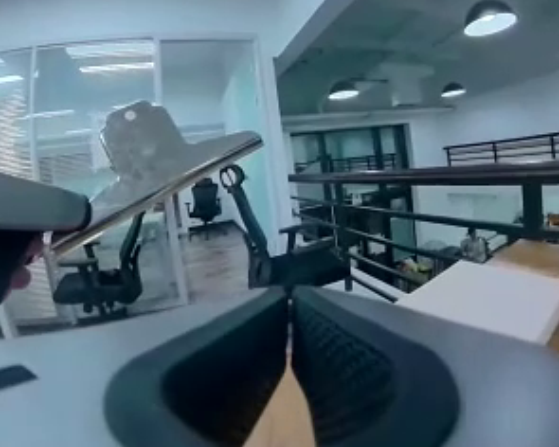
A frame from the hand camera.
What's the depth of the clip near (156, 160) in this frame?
21 cm
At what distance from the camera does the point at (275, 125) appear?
254 cm
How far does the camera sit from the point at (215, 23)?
218 cm
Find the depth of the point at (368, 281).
218 cm
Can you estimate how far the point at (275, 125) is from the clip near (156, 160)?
248 cm
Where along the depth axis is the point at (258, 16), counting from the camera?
227 cm
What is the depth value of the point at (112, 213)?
19 cm
